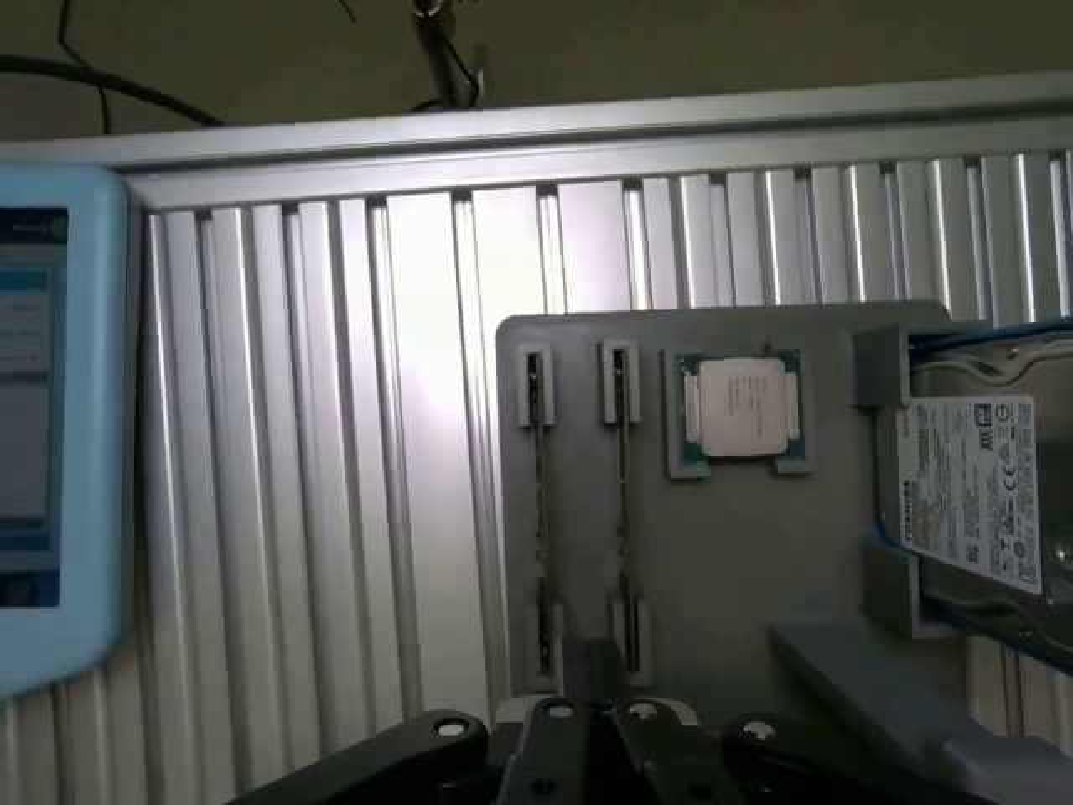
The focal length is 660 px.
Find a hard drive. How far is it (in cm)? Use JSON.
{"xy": [974, 497], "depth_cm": 22.7}
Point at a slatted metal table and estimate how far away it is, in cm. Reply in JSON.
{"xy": [336, 503], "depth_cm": 30.2}
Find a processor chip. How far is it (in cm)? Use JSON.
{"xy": [740, 408], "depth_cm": 28.3}
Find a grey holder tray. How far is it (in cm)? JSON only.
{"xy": [803, 554], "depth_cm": 29.6}
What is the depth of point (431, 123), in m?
0.30
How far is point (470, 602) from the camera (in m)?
0.30
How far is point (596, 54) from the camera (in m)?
1.17
